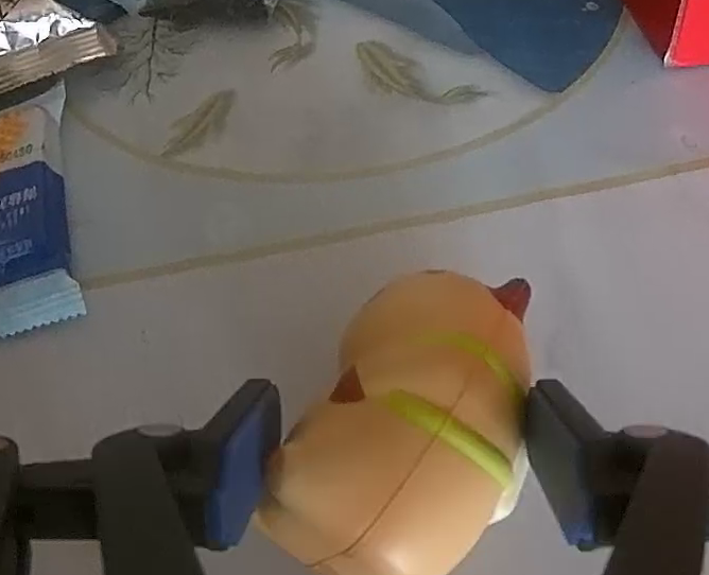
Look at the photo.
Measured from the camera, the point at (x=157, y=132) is 25.9 cm away.
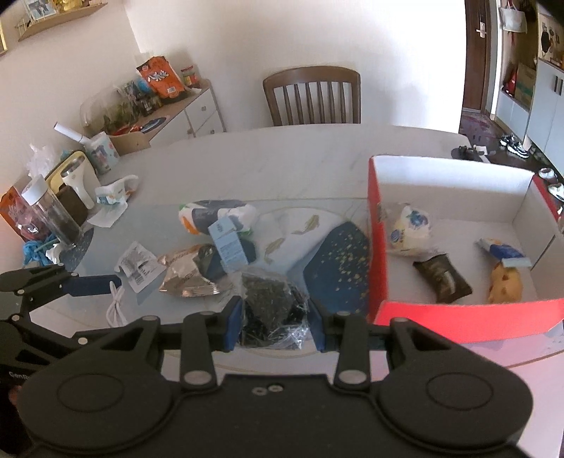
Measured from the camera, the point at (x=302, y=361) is 27.0 cm away.
